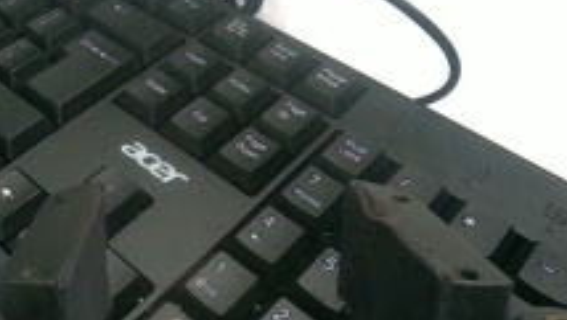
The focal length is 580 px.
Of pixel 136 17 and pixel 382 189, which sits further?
pixel 136 17

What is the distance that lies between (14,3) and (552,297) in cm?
18.9

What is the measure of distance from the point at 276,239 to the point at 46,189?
0.210ft

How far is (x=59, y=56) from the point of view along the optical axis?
0.18 meters

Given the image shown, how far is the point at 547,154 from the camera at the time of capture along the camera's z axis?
217 mm

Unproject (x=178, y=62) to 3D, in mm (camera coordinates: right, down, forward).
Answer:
(-34, -32, 185)

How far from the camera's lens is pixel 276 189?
16.1 centimetres

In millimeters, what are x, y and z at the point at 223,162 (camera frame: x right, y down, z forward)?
(-17, 1, 162)

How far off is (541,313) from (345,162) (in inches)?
3.72

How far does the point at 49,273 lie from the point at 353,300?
0.05 m

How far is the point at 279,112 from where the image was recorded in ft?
0.57

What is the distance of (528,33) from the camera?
10.56 inches

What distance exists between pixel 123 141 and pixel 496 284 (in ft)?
0.39

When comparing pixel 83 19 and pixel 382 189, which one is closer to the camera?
pixel 382 189

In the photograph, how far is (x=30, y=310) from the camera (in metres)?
0.07

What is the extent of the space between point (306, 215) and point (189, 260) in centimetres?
3.3

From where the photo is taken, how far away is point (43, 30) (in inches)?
7.42

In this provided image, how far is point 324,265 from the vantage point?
0.14m

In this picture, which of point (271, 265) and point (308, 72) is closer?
point (271, 265)

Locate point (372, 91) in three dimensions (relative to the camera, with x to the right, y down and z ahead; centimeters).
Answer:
(2.7, -2.2, 19.4)

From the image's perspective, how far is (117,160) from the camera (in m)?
0.16

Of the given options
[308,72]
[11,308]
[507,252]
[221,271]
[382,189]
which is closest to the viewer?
[11,308]

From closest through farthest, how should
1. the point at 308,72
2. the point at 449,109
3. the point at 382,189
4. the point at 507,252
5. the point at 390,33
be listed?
the point at 382,189, the point at 507,252, the point at 308,72, the point at 449,109, the point at 390,33
